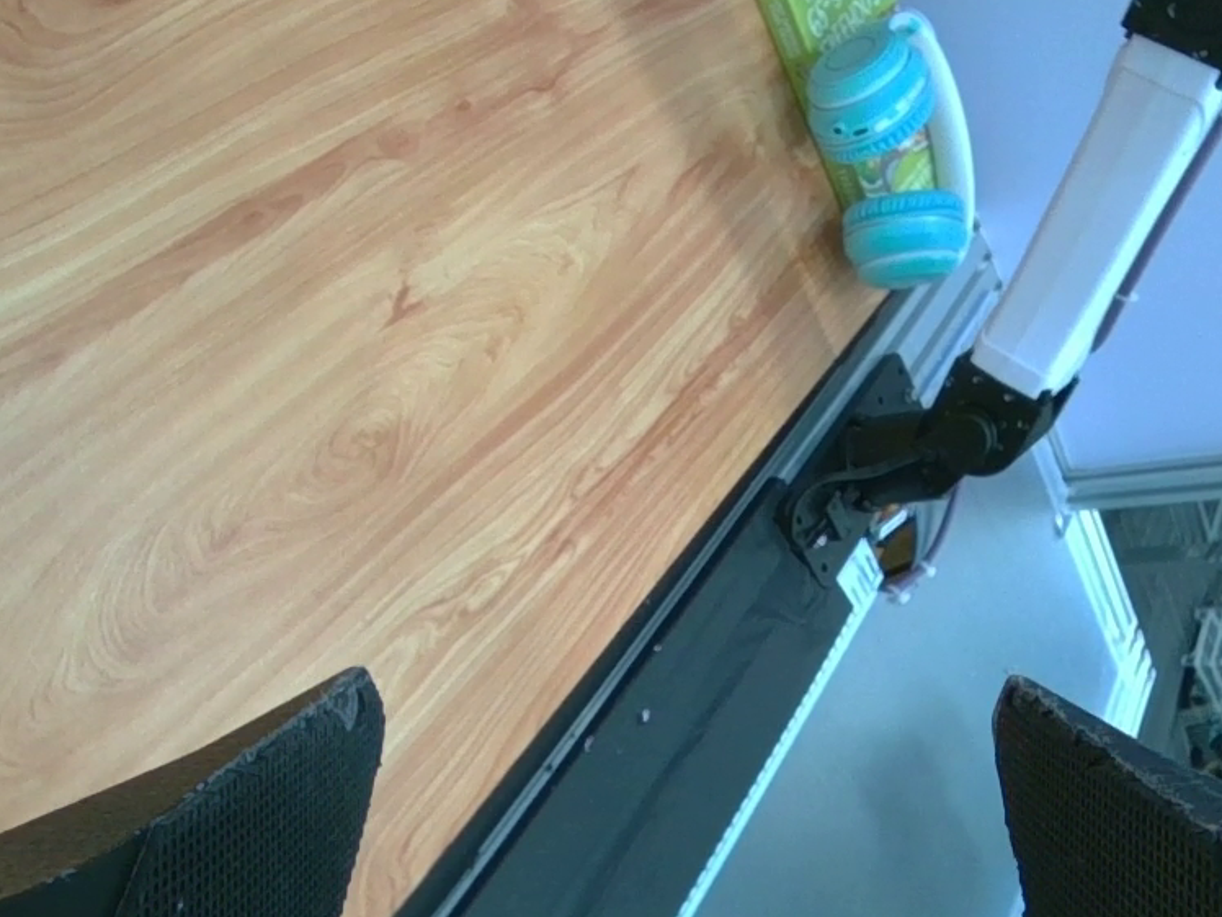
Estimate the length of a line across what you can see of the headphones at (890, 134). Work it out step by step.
Physical span ≈ 16.0 cm
Opposite edges: (861, 30), (932, 278)
Span in the image = √((932 − 861)² + (278 − 30)²) = 258 px
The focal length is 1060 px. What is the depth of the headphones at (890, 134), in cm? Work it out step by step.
Distance from the camera = focal length × physical span / span in the image = 1060 × 16.0 / 258 = 65.7 cm
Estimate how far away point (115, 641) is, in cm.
38.5
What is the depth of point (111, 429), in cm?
38.7
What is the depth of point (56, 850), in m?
0.08
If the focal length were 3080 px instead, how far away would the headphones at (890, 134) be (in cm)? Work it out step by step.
Distance from the camera = focal length × physical span / span in the image = 3080 × 16.0 / 258 = 191.0 cm
